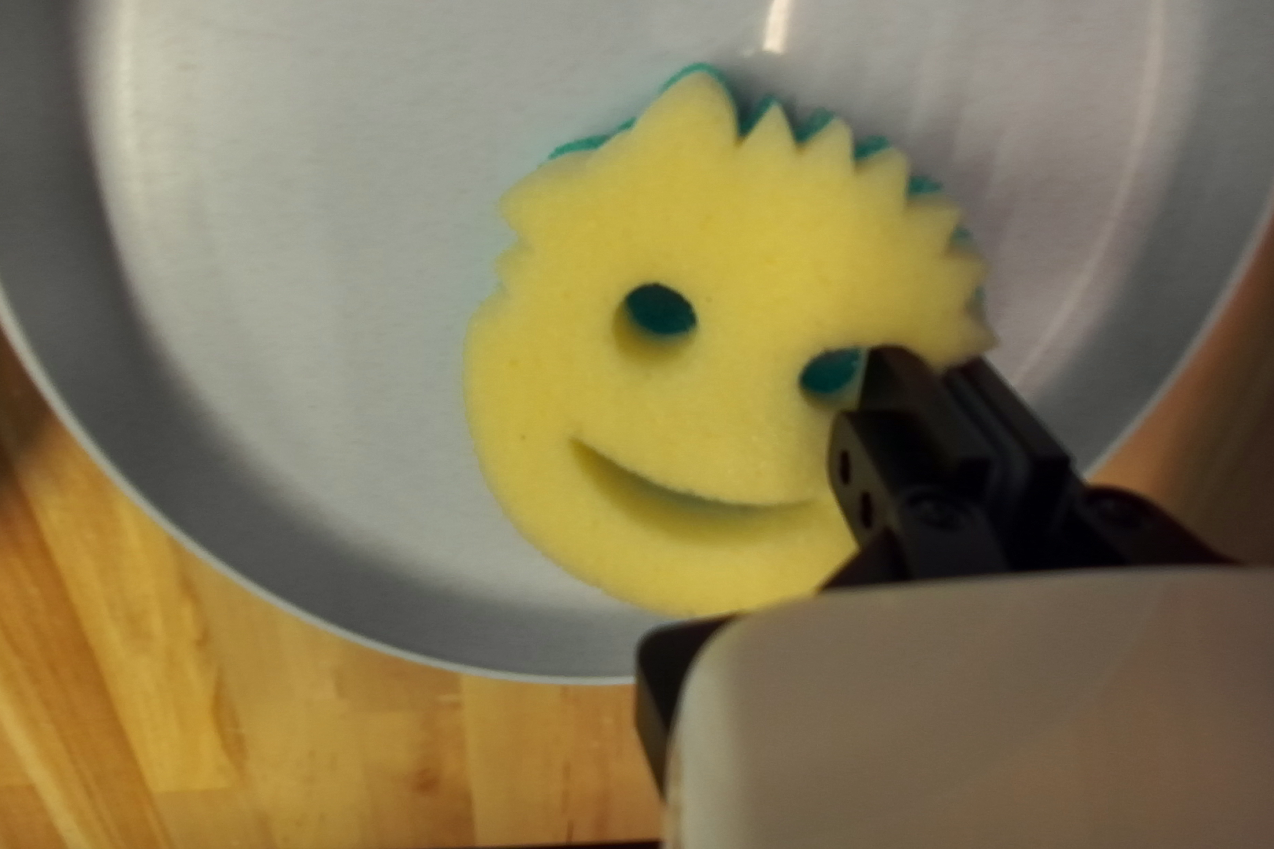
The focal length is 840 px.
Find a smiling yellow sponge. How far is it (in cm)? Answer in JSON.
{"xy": [738, 251], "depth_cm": 14.7}
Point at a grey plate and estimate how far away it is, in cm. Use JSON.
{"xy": [235, 163], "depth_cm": 17.0}
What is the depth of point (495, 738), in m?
0.273
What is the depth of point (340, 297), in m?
0.186
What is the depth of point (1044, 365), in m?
0.204
